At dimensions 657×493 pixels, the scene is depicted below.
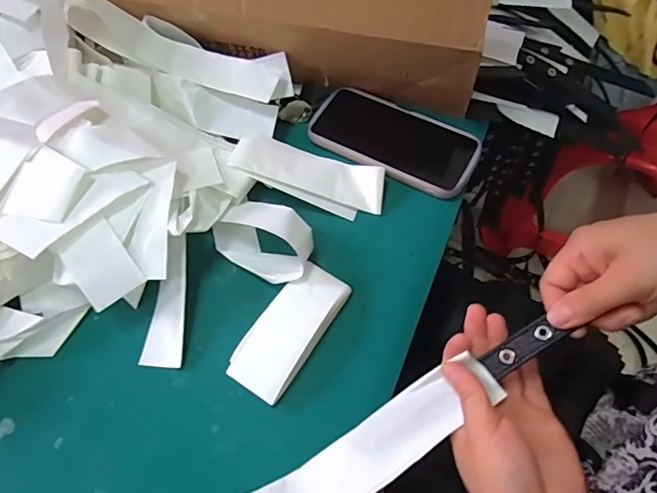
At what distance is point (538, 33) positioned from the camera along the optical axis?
1.844ft

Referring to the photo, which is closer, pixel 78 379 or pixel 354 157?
pixel 78 379

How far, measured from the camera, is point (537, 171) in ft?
2.94

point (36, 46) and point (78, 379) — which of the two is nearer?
point (78, 379)

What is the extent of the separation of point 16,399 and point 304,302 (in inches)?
9.90

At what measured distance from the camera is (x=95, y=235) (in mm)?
382

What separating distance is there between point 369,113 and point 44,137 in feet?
1.02

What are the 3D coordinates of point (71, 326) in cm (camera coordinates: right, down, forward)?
(-22.4, 7.0, 40.9)

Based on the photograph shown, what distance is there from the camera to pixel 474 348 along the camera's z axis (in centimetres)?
32.9

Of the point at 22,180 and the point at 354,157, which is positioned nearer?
the point at 22,180

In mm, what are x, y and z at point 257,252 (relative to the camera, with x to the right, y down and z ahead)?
(-66, 6, 436)

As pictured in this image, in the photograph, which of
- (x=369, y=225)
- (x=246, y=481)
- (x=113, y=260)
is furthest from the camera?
(x=369, y=225)

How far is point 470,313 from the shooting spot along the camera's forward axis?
33.2 centimetres

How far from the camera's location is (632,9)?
0.70m

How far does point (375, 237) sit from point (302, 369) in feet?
0.46

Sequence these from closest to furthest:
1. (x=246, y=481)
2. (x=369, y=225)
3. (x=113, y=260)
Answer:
(x=246, y=481)
(x=113, y=260)
(x=369, y=225)

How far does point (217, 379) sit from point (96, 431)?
10.1 centimetres

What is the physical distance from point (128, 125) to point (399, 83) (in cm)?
26.8

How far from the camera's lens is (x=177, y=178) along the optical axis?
42.0 centimetres

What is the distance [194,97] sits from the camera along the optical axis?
18.56 inches

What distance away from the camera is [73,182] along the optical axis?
38.3 cm

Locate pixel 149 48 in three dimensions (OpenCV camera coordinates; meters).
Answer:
(-0.182, -0.202, 0.478)

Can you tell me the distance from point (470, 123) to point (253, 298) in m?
0.29
